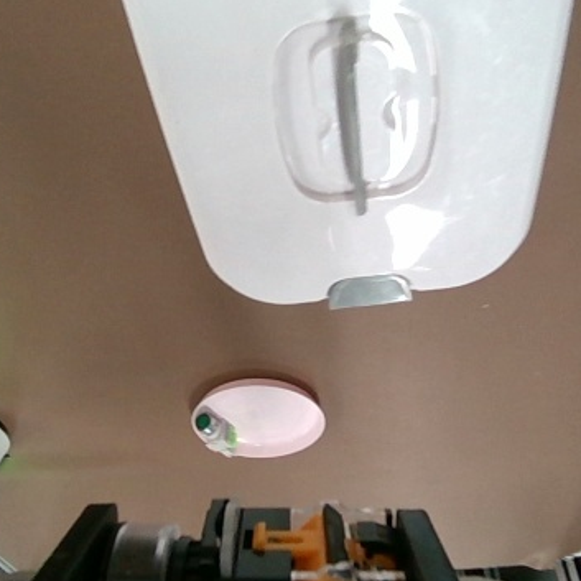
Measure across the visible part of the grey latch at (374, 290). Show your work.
Physical span ~ 6.2 cm
Edges: (327, 295), (408, 287)
Apparent span = sqrt((408 - 327)**2 + (295 - 287)**2) = 81 px
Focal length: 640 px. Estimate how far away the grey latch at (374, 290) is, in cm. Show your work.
Depth = focal length * physical span / apparent span = 640 * 6.2 / 81 = 49.0 cm
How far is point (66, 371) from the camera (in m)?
0.818
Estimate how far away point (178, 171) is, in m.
0.416
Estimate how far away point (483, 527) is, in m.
1.211
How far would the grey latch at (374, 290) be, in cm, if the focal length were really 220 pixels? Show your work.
Depth = focal length * physical span / apparent span = 220 * 6.2 / 81 = 16.8 cm
